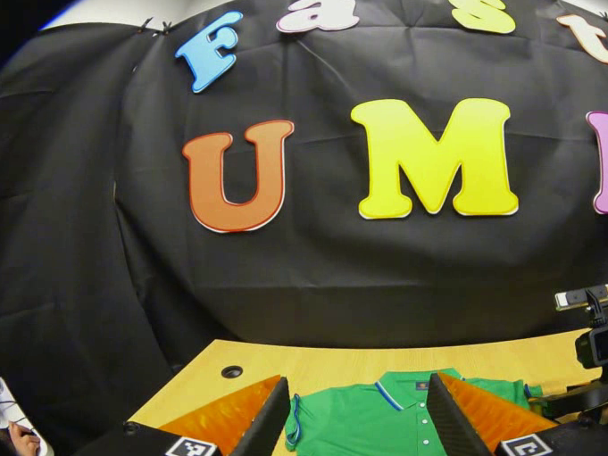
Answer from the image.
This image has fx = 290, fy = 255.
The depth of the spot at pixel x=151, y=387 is 69.7 cm.
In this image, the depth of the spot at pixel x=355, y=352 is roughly 59.2 cm.
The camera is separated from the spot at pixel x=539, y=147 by 44.3 cm.
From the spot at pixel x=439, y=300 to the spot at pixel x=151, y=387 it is 91.8 cm.
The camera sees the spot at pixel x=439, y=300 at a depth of 53.5 cm.
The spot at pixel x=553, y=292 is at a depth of 43.5 cm.
